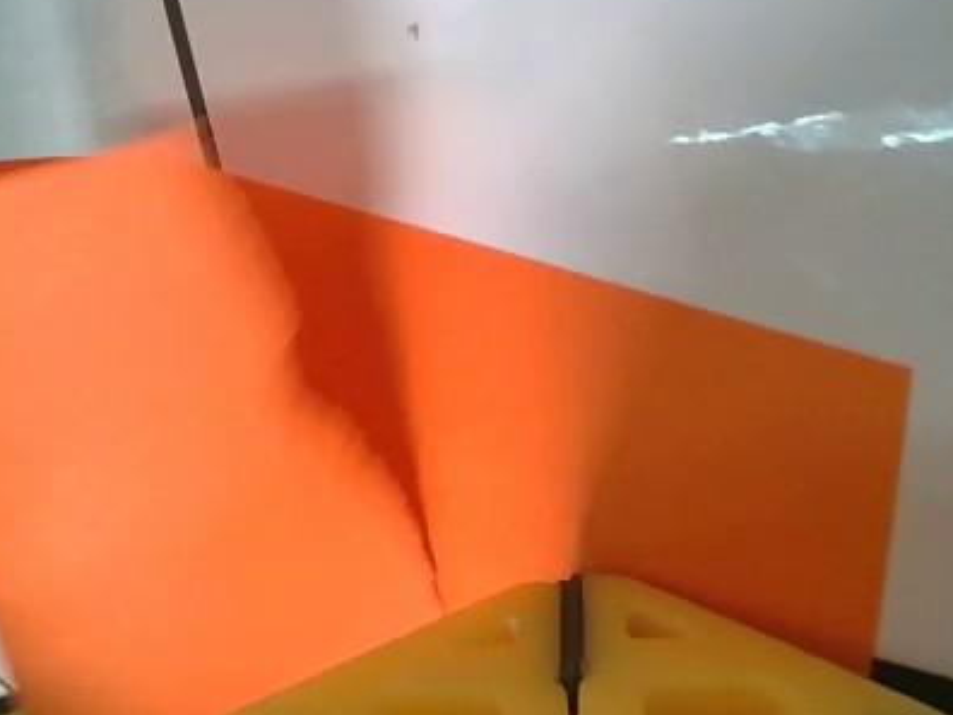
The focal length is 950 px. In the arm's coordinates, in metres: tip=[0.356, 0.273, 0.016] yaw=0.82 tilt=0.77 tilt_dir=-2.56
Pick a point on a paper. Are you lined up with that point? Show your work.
Paper: pixel (624, 420)
Spot straight below the gripper: (595, 617)
Offset right in the image ≈ 0.004 m
Offset up in the image ≈ 0.023 m
Image right, in the arm's axes = (cos(yaw), sin(yaw)) = (cos(0.82), sin(0.82)) = (0.682, 0.731)
Image up, in the arm's axes = (-sin(yaw), cos(yaw)) = (-0.731, 0.682)
Move = offset right × image right + offset up × image up = 0.004 × (0.682, 0.731) + 0.023 × (-0.731, 0.682) = (-0.014, 0.019) m
Goal = tip + move = (0.356, 0.273) + (-0.014, 0.019) = (0.342, 0.292) m
Length of the move = √((-0.014)² + 0.019²) = 0.024 m
Lined up (within 0.02 m)? 0.024 ≥ 0.02, so no
